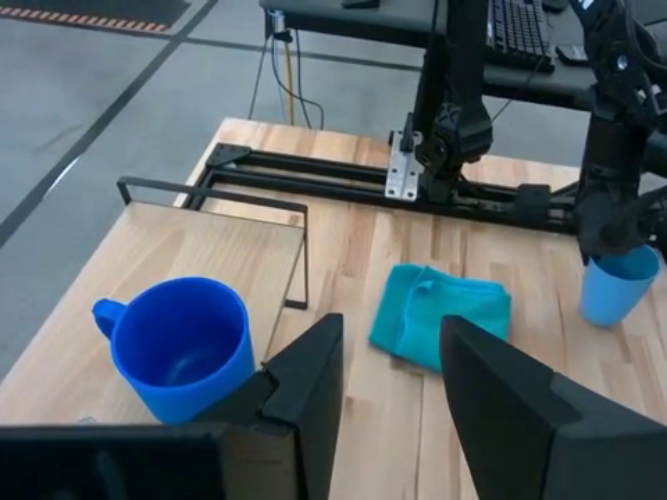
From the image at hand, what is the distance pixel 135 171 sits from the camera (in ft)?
6.819

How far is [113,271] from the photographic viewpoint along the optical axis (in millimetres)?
440

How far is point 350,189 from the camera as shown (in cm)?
73.5

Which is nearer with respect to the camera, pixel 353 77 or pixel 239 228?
pixel 239 228

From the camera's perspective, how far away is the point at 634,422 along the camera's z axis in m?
0.057

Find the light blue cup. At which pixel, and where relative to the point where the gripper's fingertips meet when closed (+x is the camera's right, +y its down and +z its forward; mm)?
[617, 286], offset (332, 25, 422)

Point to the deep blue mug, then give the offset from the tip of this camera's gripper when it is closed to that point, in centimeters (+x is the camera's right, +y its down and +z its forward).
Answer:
[182,346], offset (-13.2, 5.5, 24.6)

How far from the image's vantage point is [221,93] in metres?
2.569

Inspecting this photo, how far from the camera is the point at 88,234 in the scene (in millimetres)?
1809

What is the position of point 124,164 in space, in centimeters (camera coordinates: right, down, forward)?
(-96.5, -39.5, 211.6)

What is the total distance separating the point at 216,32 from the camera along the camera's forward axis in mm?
3086

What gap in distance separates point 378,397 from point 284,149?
480 mm

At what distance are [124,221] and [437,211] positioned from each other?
1.490 feet

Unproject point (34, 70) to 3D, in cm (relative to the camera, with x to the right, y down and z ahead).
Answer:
(-173.0, -104.1, 266.1)

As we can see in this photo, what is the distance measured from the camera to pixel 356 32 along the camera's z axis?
0.875 metres

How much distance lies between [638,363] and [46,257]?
1883 mm

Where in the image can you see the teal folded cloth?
(439,313)

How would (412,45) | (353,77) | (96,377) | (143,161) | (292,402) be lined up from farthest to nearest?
(353,77)
(143,161)
(412,45)
(96,377)
(292,402)

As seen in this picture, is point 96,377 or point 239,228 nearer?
point 96,377

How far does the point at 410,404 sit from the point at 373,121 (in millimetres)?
2024
